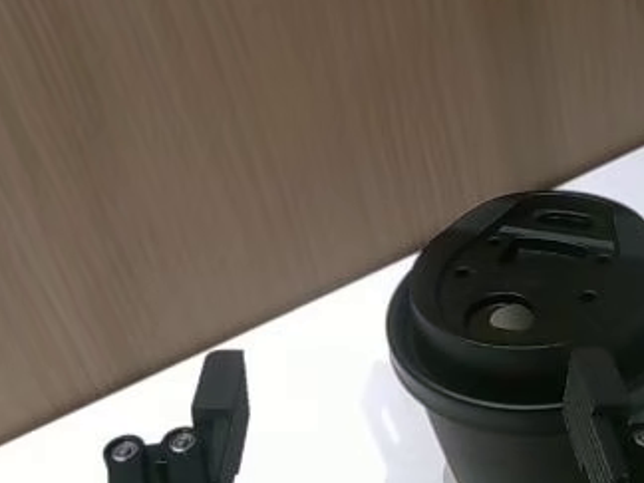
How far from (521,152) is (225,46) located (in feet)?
0.628

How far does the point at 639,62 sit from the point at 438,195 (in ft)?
0.510

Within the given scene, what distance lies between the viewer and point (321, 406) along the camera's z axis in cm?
36.4

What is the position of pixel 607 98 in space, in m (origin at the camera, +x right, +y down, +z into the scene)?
(0.173, -0.087, 0.459)

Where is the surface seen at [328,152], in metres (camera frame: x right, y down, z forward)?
(0.004, -0.045, 0.389)

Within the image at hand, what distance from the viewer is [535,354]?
7.18 inches

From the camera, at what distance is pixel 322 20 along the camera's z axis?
1.176 ft

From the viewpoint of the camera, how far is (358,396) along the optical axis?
36.5cm

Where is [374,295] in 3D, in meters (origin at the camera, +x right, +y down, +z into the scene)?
(0.029, 0.029, 0.426)

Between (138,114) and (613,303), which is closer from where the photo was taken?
(613,303)

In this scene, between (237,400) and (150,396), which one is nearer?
(237,400)

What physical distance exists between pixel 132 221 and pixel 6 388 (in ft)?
0.311

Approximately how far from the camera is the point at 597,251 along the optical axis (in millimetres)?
209

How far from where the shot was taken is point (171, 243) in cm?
37.4

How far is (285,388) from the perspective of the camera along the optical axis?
1.236 feet

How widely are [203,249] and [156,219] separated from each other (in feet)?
0.096

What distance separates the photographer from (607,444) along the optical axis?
6.11 inches

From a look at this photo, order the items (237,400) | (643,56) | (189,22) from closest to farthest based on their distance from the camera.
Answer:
(237,400) → (189,22) → (643,56)

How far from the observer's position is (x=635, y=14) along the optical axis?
441mm

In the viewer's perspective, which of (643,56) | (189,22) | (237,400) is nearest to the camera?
(237,400)

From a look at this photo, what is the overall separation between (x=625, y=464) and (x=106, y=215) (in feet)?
0.852

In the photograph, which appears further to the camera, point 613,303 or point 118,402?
point 118,402

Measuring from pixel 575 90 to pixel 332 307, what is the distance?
18.9 cm
